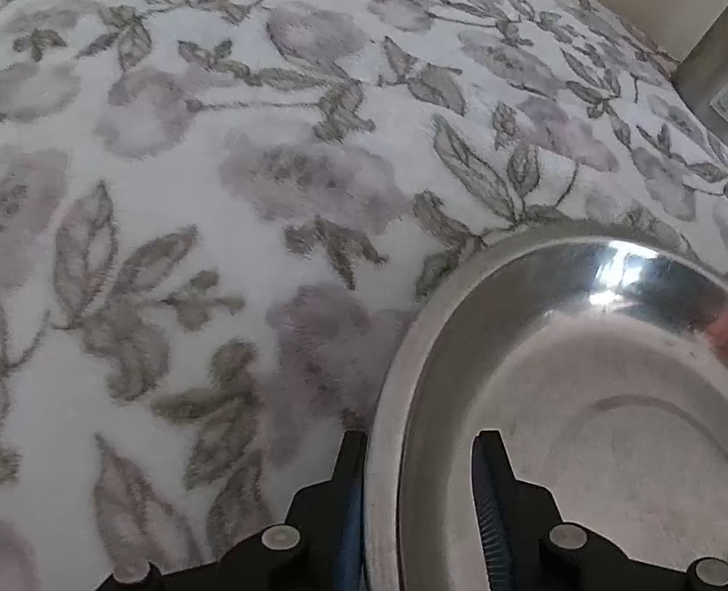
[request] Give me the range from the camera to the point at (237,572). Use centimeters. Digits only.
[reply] 6.6
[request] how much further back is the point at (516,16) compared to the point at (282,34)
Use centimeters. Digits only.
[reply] 9.3
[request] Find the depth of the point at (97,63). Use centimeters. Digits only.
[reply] 20.1
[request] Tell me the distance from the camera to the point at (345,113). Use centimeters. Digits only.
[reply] 21.6
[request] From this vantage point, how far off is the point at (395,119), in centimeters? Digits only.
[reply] 22.1
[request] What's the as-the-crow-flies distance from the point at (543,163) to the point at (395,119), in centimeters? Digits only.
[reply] 7.9
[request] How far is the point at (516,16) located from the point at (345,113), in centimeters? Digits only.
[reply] 22.2
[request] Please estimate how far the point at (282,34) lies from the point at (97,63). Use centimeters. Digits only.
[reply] 10.1
